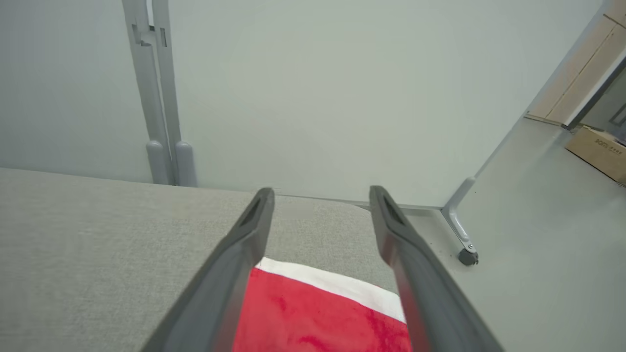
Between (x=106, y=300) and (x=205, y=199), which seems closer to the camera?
(x=106, y=300)

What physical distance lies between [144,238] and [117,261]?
0.105ft

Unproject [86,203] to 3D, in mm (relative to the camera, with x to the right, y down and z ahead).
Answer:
(-260, 33, 269)

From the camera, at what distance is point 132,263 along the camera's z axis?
23.1 cm

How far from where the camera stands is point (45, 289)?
0.19 meters

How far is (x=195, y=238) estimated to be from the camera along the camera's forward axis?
0.27 meters

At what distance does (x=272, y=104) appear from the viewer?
0.50 m

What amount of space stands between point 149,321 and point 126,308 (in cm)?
2.4

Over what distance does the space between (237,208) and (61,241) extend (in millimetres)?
177

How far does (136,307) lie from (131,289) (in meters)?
0.02

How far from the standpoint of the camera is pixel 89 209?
0.26m

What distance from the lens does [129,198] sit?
291 mm

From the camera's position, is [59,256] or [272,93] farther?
[272,93]

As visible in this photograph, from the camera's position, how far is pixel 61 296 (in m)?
0.19

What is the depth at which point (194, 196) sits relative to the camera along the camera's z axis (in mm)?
317

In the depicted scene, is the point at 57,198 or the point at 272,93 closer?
the point at 57,198

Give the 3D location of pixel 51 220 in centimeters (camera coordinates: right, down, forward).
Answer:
(-27.5, 4.8, 24.1)

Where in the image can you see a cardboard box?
[599, 151]
